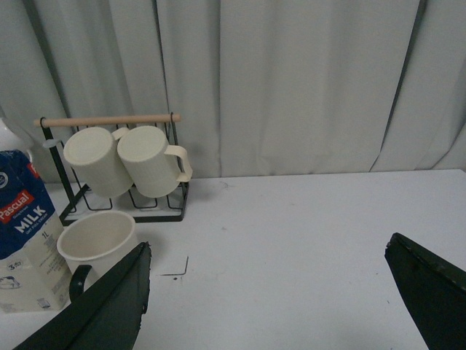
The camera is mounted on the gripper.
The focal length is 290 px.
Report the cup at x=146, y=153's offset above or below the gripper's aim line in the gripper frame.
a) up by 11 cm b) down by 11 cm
b) down by 11 cm
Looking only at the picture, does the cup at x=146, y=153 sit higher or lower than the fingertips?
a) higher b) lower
a) higher
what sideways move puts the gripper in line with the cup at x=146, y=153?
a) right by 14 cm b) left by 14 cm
b) left by 14 cm
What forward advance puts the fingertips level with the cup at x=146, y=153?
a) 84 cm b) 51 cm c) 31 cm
c) 31 cm
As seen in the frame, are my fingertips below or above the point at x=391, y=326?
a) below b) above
b) above
